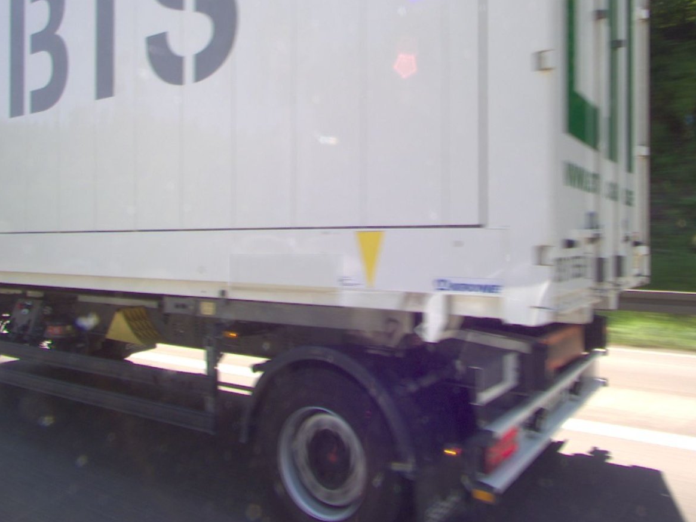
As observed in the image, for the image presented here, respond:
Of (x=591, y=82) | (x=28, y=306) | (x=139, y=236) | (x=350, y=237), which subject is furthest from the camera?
(x=28, y=306)

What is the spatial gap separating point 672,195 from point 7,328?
15.1 ft

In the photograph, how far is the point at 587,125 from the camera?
6.71 ft

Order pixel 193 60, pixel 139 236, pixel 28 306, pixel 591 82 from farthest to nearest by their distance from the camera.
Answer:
pixel 28 306
pixel 139 236
pixel 193 60
pixel 591 82

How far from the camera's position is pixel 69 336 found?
4481 mm

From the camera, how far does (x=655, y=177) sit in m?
1.91

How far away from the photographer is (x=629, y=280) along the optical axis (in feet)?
6.48

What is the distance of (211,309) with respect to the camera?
4.02 m

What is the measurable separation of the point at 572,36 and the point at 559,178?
499mm

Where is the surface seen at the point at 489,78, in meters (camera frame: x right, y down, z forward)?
(0.56, -0.69, 2.25)

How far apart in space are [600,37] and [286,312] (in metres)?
1.82

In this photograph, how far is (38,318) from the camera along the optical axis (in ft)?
18.3

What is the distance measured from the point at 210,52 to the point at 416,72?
1264 millimetres

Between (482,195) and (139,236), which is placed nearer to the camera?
(482,195)

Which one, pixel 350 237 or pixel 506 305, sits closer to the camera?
pixel 506 305

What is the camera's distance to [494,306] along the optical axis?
224 centimetres

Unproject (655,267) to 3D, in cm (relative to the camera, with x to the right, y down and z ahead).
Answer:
(104, 2, 192)

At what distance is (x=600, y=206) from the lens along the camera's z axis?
202cm

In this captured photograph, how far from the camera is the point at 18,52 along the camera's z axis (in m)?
4.18

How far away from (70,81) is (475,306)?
3.06 m

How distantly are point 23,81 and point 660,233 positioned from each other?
415 centimetres

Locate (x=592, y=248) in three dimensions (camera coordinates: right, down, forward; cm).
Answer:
(88, -4, 205)

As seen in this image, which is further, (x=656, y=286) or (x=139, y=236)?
(x=139, y=236)
